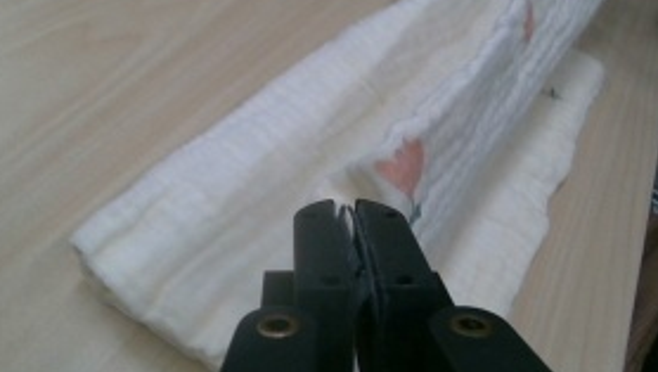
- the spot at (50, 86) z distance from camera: 8 inches.
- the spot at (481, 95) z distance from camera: 8 inches.
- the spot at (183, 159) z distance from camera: 7 inches.
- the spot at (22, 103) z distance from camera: 7 inches.
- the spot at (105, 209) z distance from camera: 6 inches.
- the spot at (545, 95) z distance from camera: 11 inches.
